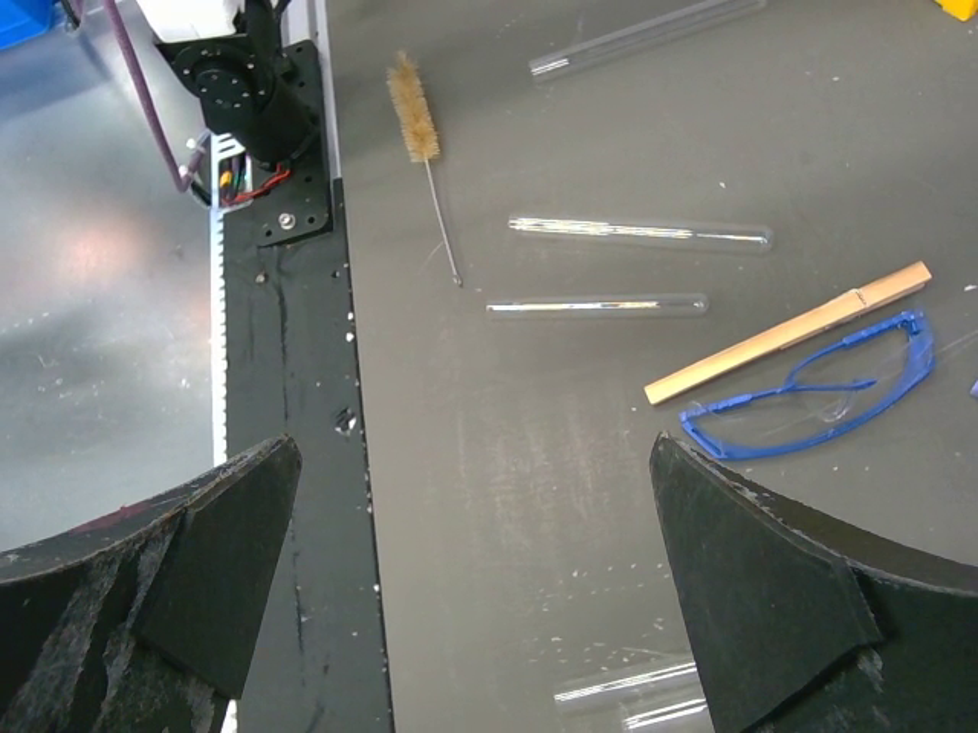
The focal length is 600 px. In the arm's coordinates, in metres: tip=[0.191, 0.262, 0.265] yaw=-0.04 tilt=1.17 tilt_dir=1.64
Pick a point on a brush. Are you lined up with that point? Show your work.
Brush: at (405, 87)
Spot straight below the gripper: (575, 508)
Offset right in the image ≈ -0.123 m
Offset up in the image ≈ 0.335 m
Image right, in the arm's axes = (cos(yaw), sin(yaw)) = (cos(-0.04), sin(-0.04)) = (0.999, -0.040)
Image up, in the arm's axes = (-sin(yaw), cos(yaw)) = (0.040, 0.999)
Move = offset right · image right + offset up · image up = -0.123 · (0.999, -0.040) + 0.335 · (0.040, 0.999) = (-0.109, 0.340) m
Goal = tip + move = (0.191, 0.262) + (-0.109, 0.340) = (0.082, 0.602) m
Length of the move = √((-0.109)² + 0.340²) = 0.357 m
Lined up (within 0.02 m)? 0.357 ≥ 0.02, so no
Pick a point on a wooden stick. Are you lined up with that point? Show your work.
Wooden stick: at (911, 278)
Spot straight below the gripper: (575, 508)
Offset right in the image ≈ 0.206 m
Offset up in the image ≈ 0.128 m
Image right, in the arm's axes = (cos(yaw), sin(yaw)) = (cos(-0.04), sin(-0.04)) = (0.999, -0.040)
Image up, in the arm's axes = (-sin(yaw), cos(yaw)) = (0.040, 0.999)
Move = offset right · image right + offset up · image up = 0.206 · (0.999, -0.040) + 0.128 · (0.040, 0.999) = (0.211, 0.120) m
Goal = tip + move = (0.191, 0.262) + (0.211, 0.120) = (0.402, 0.382) m
Length of the move = √(0.211² + 0.120²) = 0.243 m
Lined up (within 0.02 m)? 0.243 ≥ 0.02, so no
